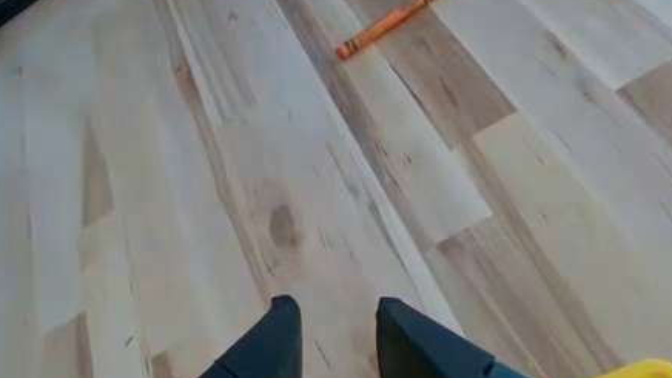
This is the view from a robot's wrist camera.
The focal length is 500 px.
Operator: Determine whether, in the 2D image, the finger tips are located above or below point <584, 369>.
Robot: Above
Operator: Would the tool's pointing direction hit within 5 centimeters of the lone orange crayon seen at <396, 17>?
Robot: No
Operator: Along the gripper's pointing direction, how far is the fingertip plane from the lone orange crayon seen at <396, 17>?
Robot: 27.8 centimeters
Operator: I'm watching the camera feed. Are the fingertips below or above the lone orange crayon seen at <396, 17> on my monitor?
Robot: Below
